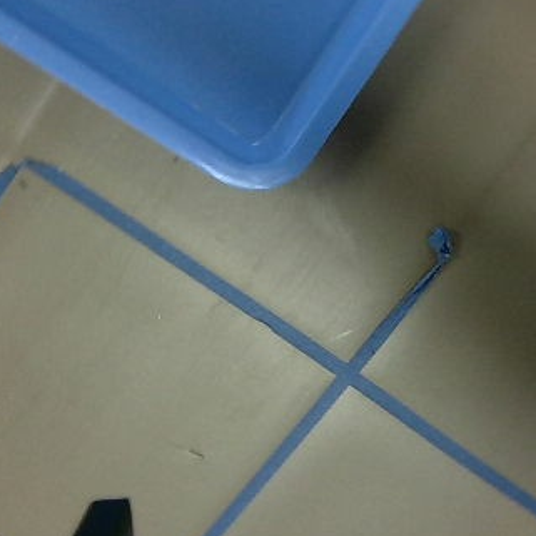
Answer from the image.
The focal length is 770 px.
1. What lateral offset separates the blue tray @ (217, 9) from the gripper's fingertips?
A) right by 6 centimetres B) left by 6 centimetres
B) left by 6 centimetres
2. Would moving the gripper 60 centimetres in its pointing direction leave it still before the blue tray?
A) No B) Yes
A) No
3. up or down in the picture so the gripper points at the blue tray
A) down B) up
B) up
